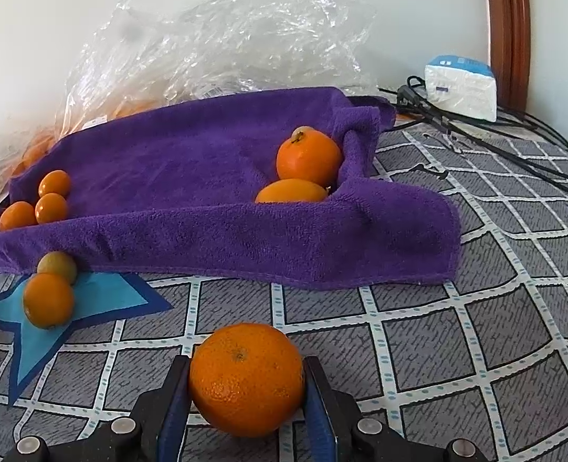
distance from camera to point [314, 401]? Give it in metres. 0.088 metres
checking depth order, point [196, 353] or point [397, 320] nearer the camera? point [196, 353]
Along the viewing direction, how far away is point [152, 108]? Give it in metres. 0.378 metres
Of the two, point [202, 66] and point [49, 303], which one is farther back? point [202, 66]
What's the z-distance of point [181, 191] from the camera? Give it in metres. 0.236 metres
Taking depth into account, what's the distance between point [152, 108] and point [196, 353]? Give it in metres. 0.372 metres
